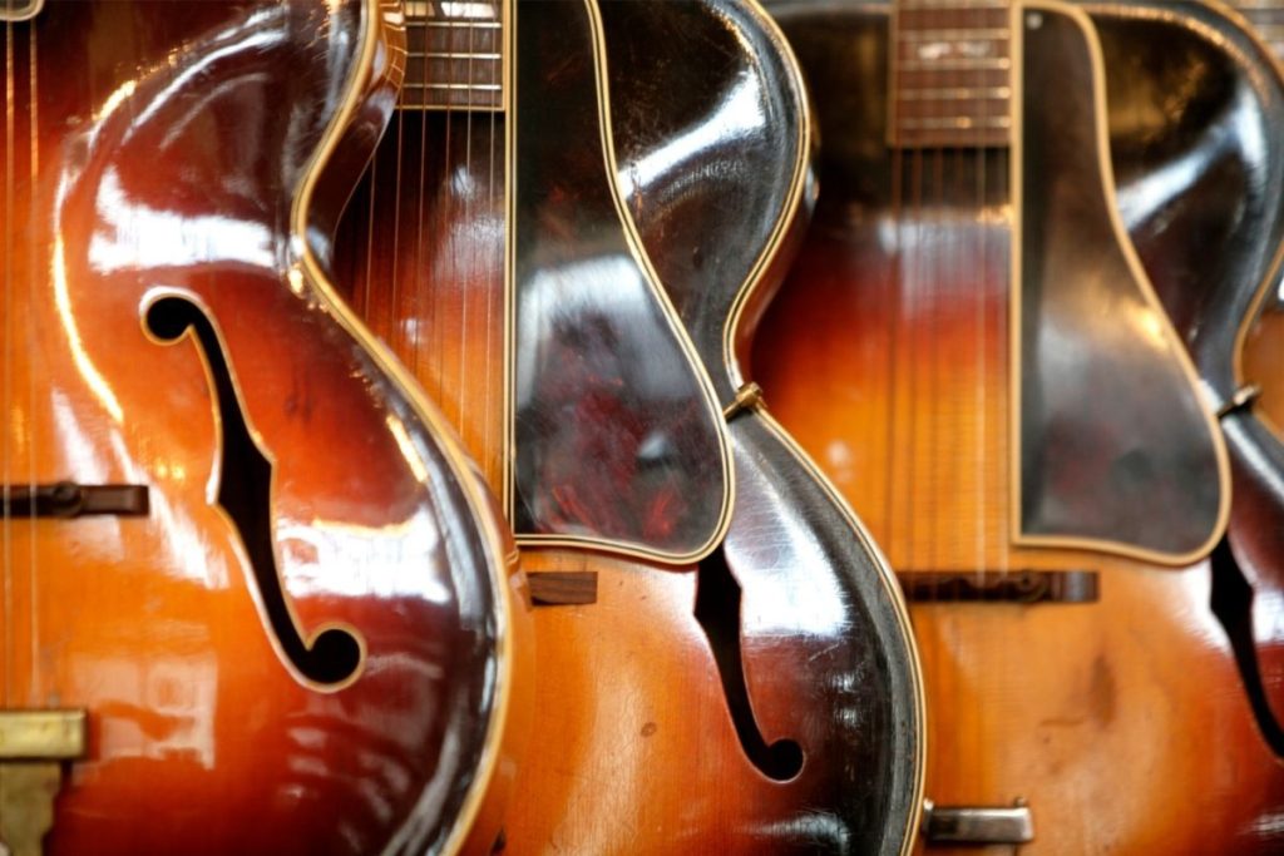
Compare the f-hole seen at <255, 500> with the fret wire seen at <953, 93>: which one is closer to the camera? -> f-hole
What's the end-to-end length of the fret wire seen at <953, 93>? (in m) -> 0.056
So how long's the f-hole seen at <255, 500>? (in m) -> 0.160
